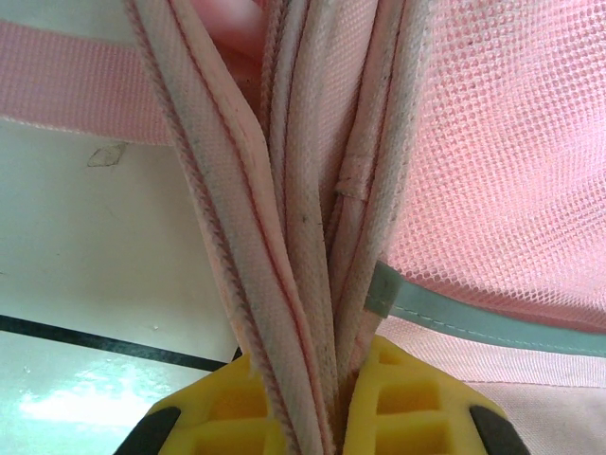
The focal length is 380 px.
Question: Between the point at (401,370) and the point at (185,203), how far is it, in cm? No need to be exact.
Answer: 8 cm

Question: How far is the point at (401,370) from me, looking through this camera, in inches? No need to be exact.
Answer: 3 in

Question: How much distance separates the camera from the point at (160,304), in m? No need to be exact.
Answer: 0.11 m

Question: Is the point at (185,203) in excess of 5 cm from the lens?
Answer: yes

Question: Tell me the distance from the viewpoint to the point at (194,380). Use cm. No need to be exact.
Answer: 12 cm

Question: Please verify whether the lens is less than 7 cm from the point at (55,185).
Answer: no

